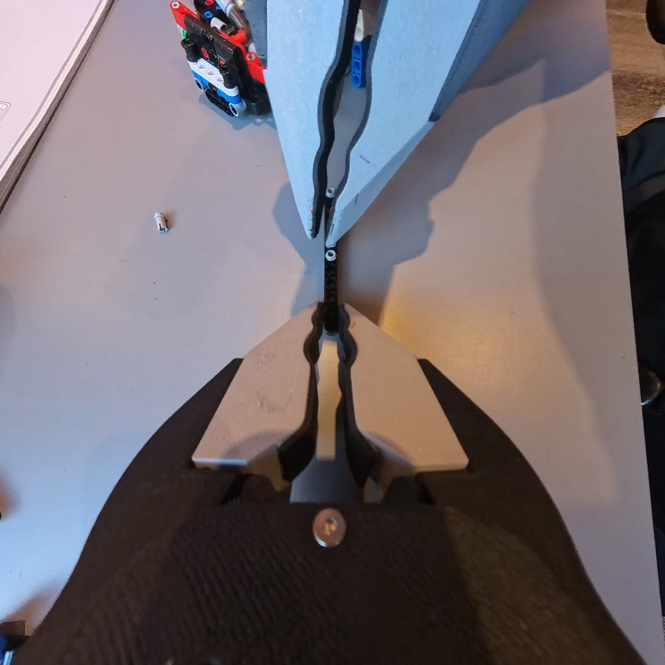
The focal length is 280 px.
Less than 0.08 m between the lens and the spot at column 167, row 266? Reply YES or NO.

NO.

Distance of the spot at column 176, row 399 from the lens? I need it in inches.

5.6 in.

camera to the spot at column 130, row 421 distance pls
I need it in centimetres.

14.0 cm.

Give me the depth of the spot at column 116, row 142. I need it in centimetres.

18.0 cm, roughly.

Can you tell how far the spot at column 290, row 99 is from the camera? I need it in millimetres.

100 mm, roughly.

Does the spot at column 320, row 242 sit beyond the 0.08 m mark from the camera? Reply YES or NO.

YES.

